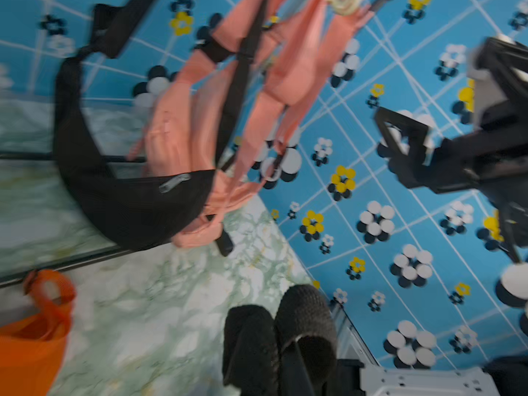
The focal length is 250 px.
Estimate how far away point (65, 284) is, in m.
0.343
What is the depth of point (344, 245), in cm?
76.9
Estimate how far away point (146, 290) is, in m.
0.424
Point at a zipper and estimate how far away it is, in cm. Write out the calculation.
Location: (181, 178)
Endpoints: (160, 190), (188, 173)
Apparent span = √((188 − 160)² + (190 − 173)²) = 33 px
Actual span ≈ 4.3 cm
Distance = focal length × actual span / apparent span = 250 × 4.3 / 33 = 32.6 cm
